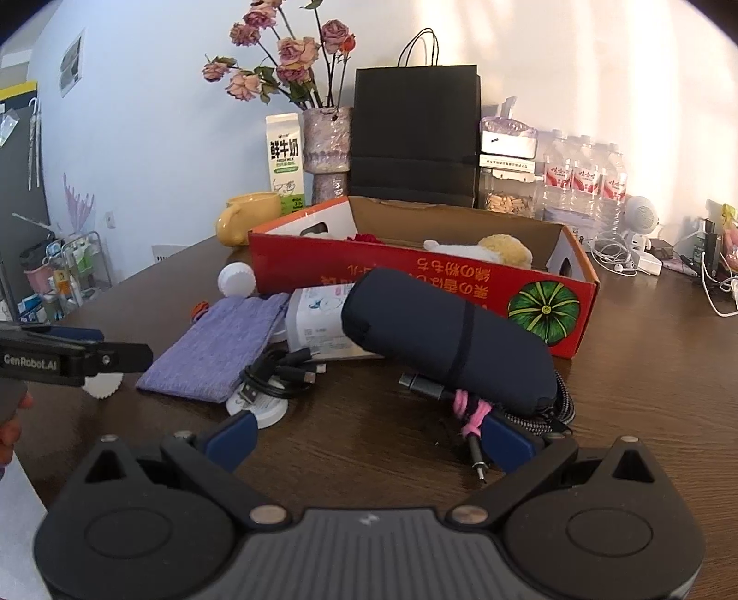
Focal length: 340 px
**Question:** Quick one: depth of the spot at pixel (608, 346)?
**Answer:** The spot at pixel (608, 346) sits about 27.5 centimetres away.

**Question:** How far is the spot at pixel (540, 363) from where the picture was taken?
**Answer:** Roughly 19.3 centimetres from the viewpoint.

**Question:** What's the depth of the spot at pixel (149, 245) in this frame?
**Answer:** Estimated at 120.7 centimetres.

**Question:** How much distance separates the camera from the spot at pixel (511, 263)?
**Answer:** Looks like 31.8 centimetres.

**Question:** The spot at pixel (99, 174) is how far from the camera?
**Answer:** I'd say 114.9 centimetres.

